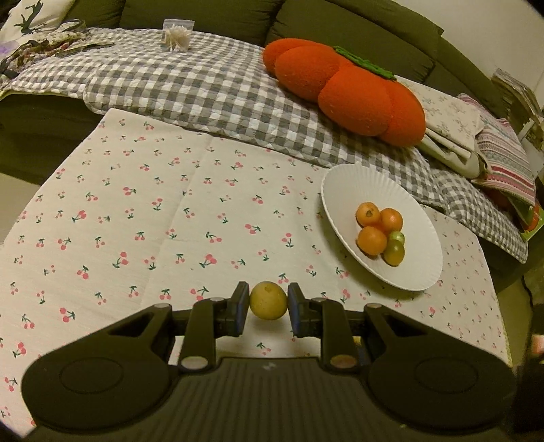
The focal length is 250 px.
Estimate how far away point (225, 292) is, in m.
0.233
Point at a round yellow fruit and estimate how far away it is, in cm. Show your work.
Pixel: (267, 298)
Endpoints: (268, 281), (268, 320)
Span in pixels = 320 - 281 = 39 px
Actual span ~ 2.4 cm
Distance from the camera = focal length * actual span / span in pixels = 250 * 2.4 / 39 = 15.4 cm
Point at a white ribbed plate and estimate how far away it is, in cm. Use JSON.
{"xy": [348, 184], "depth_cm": 36.0}
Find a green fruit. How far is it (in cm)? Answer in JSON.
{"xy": [393, 254], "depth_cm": 29.1}
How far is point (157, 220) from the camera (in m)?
0.256
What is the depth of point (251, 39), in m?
0.682
